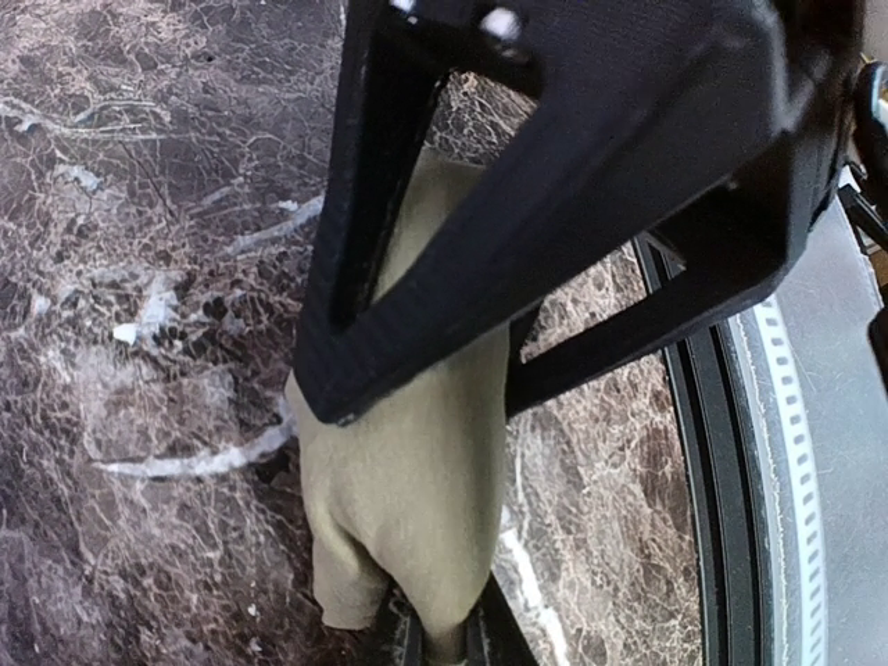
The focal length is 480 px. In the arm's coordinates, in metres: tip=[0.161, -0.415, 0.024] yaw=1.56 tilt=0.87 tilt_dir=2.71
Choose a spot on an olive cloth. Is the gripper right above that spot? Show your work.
Olive cloth: at (403, 486)
Spot straight below the gripper: (418, 578)
Gap right in the picture ≈ -0.017 m
Gap up in the picture ≈ 0.021 m
Picture right, in the arm's axes = (cos(yaw), sin(yaw)) = (cos(1.56), sin(1.56)) = (0.011, 1.000)
Picture up, in the arm's axes = (-sin(yaw), cos(yaw)) = (-1.000, 0.011)
Move = gap right × picture right + gap up × picture up = -0.017 × (0.011, 1.000) + 0.021 × (-1.000, 0.011) = (-0.021, -0.017) m
New position = tip + move = (0.161, -0.415) + (-0.021, -0.017) = (0.140, -0.432) m
Length of the move = √((-0.021)² + (-0.017)²) = 0.027 m
Lined up (within 0.02 m)? 0.027 ≥ 0.02, so no
